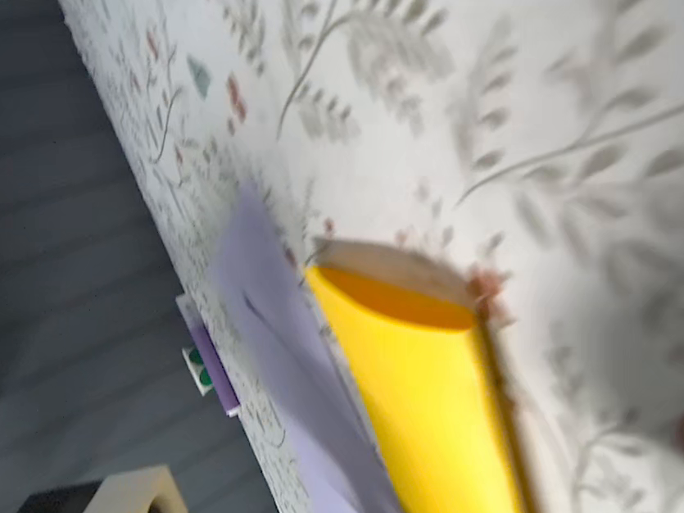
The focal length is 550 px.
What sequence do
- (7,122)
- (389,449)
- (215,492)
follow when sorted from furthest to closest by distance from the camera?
(215,492) > (7,122) > (389,449)

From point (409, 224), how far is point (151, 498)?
132 millimetres

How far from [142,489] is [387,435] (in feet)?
0.261

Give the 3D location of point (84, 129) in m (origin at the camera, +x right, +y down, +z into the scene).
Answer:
(-0.279, -0.138, 0.727)

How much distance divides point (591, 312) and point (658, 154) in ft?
0.100

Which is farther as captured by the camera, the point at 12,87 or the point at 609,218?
the point at 12,87

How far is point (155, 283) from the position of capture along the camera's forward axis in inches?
29.56

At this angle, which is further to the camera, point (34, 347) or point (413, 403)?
point (34, 347)

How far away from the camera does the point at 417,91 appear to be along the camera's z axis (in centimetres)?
10.6

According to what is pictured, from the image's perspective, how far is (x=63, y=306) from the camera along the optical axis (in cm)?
72.5

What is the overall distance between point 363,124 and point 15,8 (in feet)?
2.326

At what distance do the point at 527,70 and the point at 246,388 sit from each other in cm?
49.9

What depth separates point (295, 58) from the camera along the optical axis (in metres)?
0.155

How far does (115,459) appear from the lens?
742 millimetres

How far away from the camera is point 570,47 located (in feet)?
0.223

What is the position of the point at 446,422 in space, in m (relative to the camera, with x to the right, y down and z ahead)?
(0.028, 0.040, 0.142)

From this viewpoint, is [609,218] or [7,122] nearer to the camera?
[609,218]

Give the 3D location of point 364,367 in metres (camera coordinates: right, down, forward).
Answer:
(0.009, 0.033, 0.181)

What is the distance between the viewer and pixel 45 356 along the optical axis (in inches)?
28.38

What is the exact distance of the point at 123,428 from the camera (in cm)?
74.4

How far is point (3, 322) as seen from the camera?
0.709 meters

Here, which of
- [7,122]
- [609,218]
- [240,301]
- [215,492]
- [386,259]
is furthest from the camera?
[215,492]

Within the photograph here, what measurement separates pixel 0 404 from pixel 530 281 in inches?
29.02
